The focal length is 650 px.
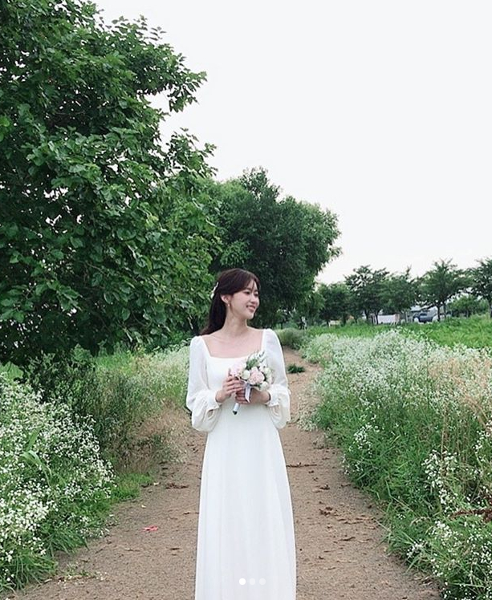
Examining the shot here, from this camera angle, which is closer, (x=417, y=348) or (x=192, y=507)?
(x=192, y=507)

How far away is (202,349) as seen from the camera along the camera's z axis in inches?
162

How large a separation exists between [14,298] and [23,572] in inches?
109

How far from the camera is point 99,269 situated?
24.2 feet

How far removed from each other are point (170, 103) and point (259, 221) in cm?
2288

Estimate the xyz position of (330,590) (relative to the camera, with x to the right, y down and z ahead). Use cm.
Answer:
(64, 222, 496)

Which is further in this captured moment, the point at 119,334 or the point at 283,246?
the point at 283,246

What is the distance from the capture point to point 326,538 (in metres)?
6.18

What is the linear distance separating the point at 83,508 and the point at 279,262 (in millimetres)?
26909

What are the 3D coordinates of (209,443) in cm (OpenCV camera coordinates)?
(-23, 90, 405)

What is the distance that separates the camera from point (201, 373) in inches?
161

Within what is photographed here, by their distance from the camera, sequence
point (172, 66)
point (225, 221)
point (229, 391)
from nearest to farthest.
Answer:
1. point (229, 391)
2. point (172, 66)
3. point (225, 221)

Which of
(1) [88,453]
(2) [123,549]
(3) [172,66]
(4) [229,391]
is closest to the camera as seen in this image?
(4) [229,391]

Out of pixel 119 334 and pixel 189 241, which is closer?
pixel 119 334

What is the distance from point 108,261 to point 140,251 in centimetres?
38

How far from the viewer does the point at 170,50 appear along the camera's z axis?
30.5 ft

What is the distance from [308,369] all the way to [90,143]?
1810 cm

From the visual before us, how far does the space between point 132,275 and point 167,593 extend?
3.80 metres

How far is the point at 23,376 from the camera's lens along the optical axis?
855 centimetres

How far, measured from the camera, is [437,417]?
6.80 metres

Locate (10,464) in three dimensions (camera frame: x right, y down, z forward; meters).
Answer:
(-2.05, 1.43, 5.65)

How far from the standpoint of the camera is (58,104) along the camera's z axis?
820 centimetres

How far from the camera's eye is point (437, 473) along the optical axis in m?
5.72
